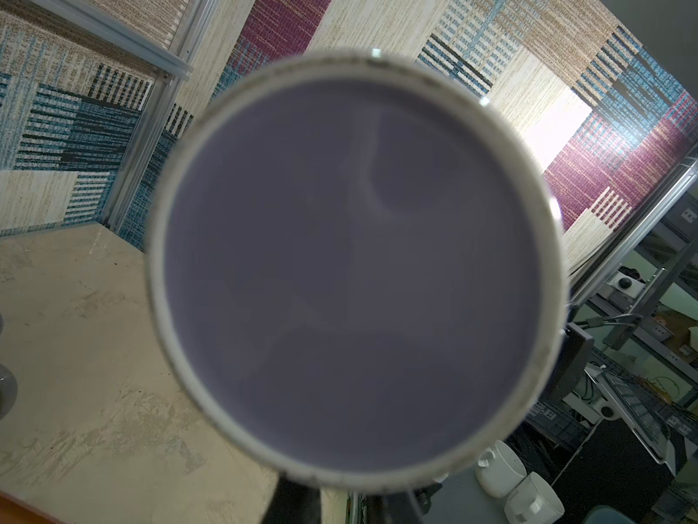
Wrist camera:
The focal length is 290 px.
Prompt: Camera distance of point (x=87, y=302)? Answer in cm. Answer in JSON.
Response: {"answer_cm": 51.3}

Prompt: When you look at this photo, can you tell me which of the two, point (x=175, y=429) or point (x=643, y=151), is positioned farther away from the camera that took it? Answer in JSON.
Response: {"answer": "point (x=643, y=151)"}

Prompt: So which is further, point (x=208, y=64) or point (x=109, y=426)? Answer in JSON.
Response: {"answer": "point (x=208, y=64)"}

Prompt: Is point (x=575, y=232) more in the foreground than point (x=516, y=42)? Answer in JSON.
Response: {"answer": false}

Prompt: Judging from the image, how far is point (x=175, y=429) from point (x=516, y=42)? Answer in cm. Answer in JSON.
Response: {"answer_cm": 87.3}

